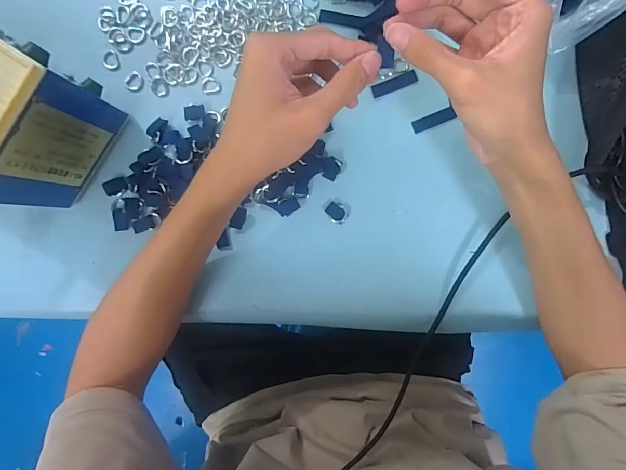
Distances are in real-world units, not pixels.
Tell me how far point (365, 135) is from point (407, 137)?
41 mm

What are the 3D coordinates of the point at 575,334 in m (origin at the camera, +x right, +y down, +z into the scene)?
(0.225, 0.085, 0.317)

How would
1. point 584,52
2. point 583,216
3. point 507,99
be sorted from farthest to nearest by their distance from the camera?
point 584,52
point 583,216
point 507,99

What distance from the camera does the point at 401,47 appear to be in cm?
25.7

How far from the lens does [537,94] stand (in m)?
0.248

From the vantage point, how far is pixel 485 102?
24.0 cm

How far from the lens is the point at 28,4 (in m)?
0.373

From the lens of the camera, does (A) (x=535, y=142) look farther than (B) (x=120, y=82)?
No

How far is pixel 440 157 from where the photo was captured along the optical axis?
0.365 m

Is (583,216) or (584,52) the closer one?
(583,216)

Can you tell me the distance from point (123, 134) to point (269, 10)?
0.623 feet

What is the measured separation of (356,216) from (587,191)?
9.08 inches

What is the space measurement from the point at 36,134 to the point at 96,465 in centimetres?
24.6

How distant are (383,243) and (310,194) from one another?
0.088 metres

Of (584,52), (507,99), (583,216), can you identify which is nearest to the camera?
(507,99)

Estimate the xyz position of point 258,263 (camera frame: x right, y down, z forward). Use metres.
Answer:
(-0.053, 0.028, 0.376)

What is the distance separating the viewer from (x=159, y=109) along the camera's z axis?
0.374m

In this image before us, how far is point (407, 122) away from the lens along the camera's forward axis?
36.7 centimetres

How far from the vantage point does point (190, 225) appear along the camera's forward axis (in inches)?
11.00

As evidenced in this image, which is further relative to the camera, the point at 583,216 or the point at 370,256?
the point at 370,256

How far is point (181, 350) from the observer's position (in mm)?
576

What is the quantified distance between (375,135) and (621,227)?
0.258m

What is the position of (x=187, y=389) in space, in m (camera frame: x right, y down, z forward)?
(-0.200, 0.246, 0.609)
